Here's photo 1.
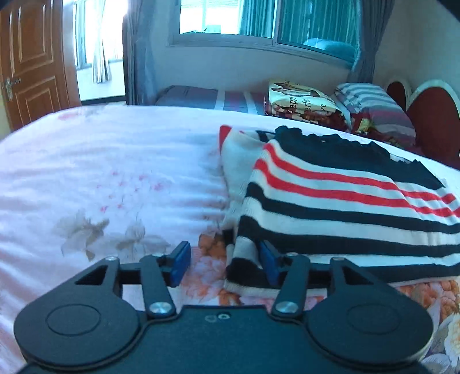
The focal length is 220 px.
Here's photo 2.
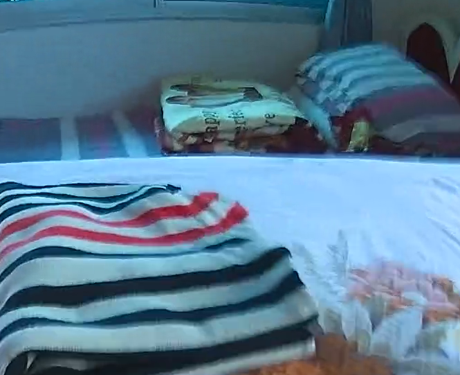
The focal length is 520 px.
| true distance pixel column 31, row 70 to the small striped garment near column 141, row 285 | 175.6cm |
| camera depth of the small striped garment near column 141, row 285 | 34.7cm |
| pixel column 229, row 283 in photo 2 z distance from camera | 36.2cm |
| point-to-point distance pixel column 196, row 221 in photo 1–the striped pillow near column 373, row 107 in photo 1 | 142.8cm |
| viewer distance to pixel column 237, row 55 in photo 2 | 209.7cm |
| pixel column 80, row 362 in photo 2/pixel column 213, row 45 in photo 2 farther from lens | Pixel column 213, row 45 in photo 2 |
